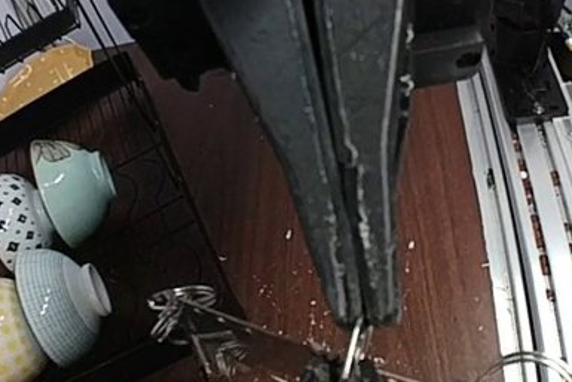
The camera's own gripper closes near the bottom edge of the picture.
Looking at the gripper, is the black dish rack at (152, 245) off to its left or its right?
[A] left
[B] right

A

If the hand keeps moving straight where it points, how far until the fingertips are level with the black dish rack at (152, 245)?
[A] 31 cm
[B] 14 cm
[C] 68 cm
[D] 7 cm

A

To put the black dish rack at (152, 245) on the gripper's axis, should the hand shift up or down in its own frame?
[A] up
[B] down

B

